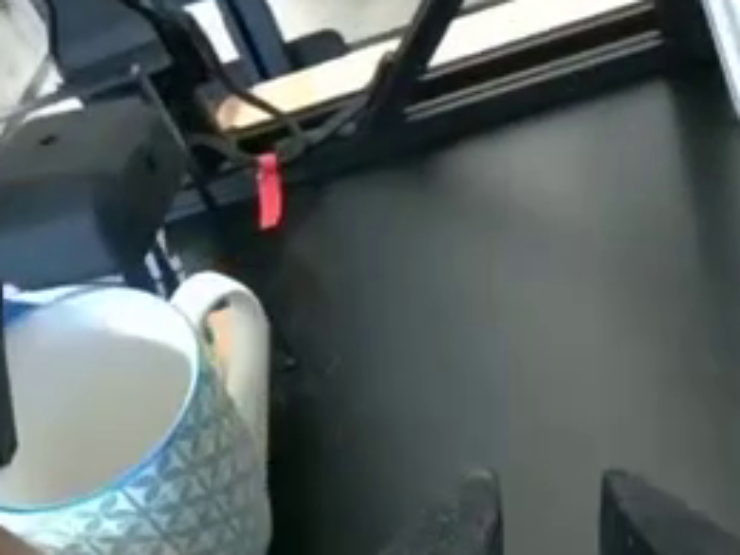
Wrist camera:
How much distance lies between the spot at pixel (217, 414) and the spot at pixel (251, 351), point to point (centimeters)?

Just about 13.8 cm.

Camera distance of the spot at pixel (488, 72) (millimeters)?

The depth is 658 mm.

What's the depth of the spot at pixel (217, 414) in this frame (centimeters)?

Approximately 29.9 cm.

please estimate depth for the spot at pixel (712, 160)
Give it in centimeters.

It's 52.0 cm away.

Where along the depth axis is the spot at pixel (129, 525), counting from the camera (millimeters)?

285 mm or so.

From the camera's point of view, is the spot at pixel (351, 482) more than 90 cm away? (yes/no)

No

